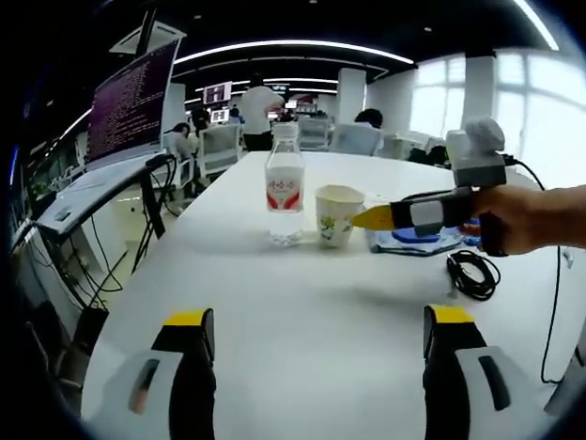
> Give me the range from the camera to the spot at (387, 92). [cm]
440.2 centimetres
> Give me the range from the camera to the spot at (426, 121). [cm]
300.8 centimetres
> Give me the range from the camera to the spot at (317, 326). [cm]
18.5 centimetres
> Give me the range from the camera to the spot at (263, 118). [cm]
245.1 centimetres
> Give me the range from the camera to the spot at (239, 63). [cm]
395.7 centimetres
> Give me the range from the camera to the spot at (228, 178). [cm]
60.8 centimetres
